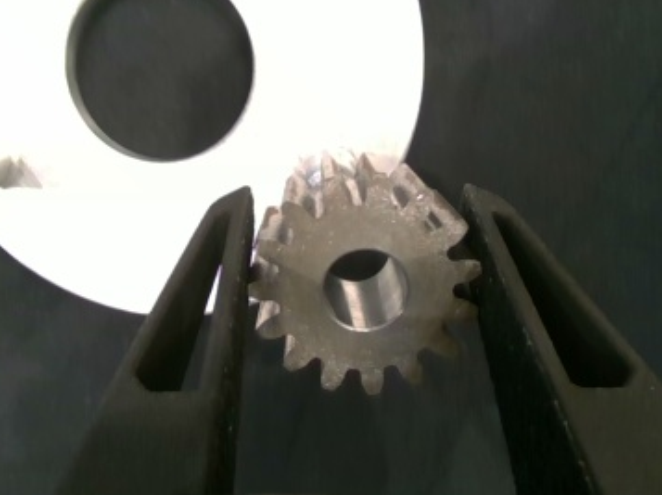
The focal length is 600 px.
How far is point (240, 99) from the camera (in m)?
0.17
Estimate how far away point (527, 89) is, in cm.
16.2
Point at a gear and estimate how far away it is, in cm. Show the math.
Pixel: (314, 288)
Edge pixels: (353, 369), (378, 172)
Span in the image = √((378 - 353)² + (369 - 172)²) = 199 px
Real span ≈ 3.6 cm
Distance = focal length × real span / span in the image = 600 × 3.6 / 199 = 10.9 cm
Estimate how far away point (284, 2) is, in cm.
15.5
